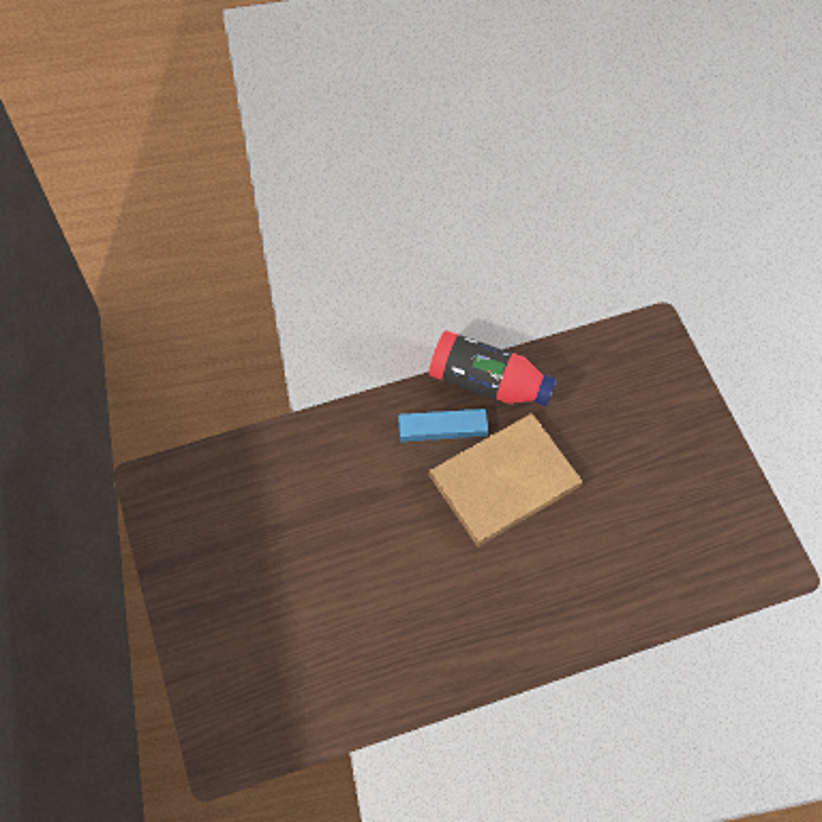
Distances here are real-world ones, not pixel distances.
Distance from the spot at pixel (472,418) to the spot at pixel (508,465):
63 mm
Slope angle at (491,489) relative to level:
0°
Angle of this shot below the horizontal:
63°
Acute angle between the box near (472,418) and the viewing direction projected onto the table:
84°
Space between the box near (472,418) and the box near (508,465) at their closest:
7 mm
